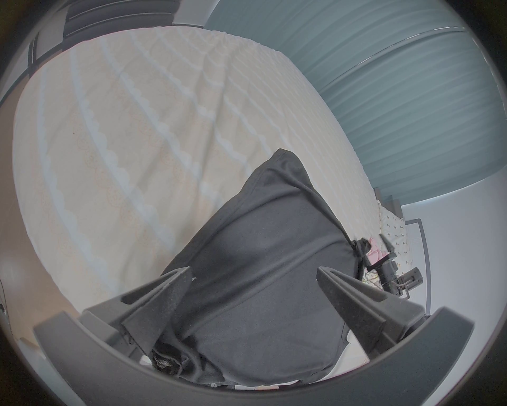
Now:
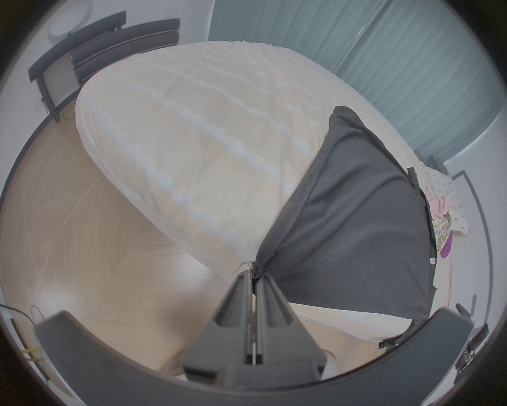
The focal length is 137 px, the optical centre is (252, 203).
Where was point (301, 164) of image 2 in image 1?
[151, 269]
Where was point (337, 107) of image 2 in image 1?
[277, 150]
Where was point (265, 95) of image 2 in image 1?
[157, 137]
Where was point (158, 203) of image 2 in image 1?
moved
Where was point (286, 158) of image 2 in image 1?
[131, 262]
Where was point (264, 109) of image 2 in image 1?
[136, 172]
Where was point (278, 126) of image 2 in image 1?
[142, 205]
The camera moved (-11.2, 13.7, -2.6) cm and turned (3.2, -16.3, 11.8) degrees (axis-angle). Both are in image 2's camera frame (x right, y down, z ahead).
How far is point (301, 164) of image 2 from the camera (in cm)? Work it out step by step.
Same point in image 1: (151, 269)
Lens distortion: too large to triangulate
Estimated depth: about 15.6 cm
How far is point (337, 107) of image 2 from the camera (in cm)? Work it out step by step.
Same point in image 1: (277, 150)
Lens distortion: too large to triangulate
Estimated depth: about 27.3 cm
